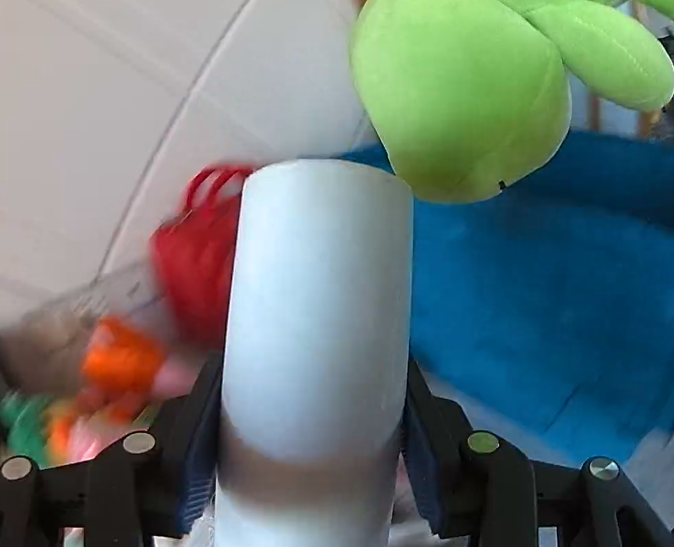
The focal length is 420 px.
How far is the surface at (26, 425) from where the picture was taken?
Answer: approximately 13.3in
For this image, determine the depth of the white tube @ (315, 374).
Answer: approximately 3.5in
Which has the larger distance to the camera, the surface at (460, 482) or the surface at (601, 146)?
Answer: the surface at (601, 146)
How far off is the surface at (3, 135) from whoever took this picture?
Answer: approximately 17.8in
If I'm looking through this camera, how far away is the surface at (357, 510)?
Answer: approximately 3.4in
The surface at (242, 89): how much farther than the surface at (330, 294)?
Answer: approximately 25.3in
